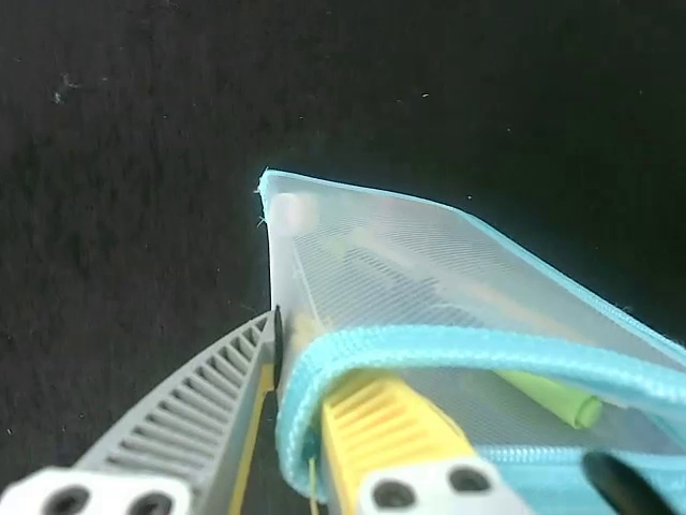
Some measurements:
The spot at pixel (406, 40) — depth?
The distance between the lens and the spot at pixel (406, 40) is 0.31 m.
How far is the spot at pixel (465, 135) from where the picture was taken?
The distance from the camera to the spot at pixel (465, 135) is 0.30 m.
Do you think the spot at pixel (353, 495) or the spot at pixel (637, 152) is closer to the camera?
Of the two, the spot at pixel (353, 495) and the spot at pixel (637, 152), the one nearest the camera is the spot at pixel (353, 495).
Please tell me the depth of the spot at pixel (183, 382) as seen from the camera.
From the lens, the spot at pixel (183, 382) is about 0.10 m away.
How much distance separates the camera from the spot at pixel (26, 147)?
From the viewpoint of this photo, the spot at pixel (26, 147) is 0.31 m away.
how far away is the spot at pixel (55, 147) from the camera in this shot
The spot at pixel (55, 147) has a depth from the camera of 0.31 m.
